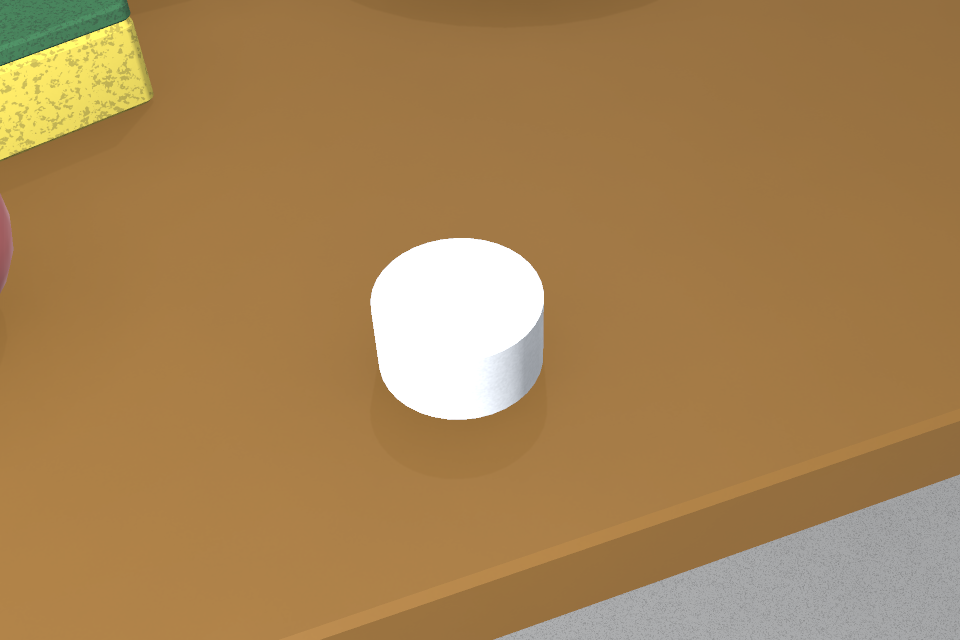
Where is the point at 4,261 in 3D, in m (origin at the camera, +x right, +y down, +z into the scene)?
(-0.119, -0.015, 0.286)

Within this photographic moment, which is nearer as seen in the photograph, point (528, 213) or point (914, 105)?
point (528, 213)

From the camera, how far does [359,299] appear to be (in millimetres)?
305

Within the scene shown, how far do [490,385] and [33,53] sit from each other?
175mm

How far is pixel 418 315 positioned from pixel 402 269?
0.054ft

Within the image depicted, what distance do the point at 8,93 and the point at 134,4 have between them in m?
0.089

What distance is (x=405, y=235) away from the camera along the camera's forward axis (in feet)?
1.056

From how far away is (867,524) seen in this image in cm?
106.1

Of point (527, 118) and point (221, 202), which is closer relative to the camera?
point (221, 202)

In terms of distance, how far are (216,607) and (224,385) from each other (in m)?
0.062

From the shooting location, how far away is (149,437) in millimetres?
275

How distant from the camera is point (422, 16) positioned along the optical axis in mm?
400

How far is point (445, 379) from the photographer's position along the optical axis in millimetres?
265

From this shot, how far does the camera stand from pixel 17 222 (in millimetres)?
331

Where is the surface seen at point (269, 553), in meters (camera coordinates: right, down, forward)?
(-0.046, 0.051, 0.252)

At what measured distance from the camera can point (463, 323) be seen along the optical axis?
268mm

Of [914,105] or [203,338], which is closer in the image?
[203,338]
